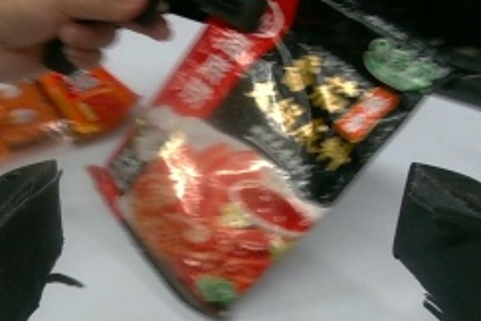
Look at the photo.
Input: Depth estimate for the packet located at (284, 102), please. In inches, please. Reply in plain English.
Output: The estimated depth of the packet located at (284, 102) from the camera is 10.4 inches.
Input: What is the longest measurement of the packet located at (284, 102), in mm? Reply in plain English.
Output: The estimated length of the packet located at (284, 102) is 206 millimeters.
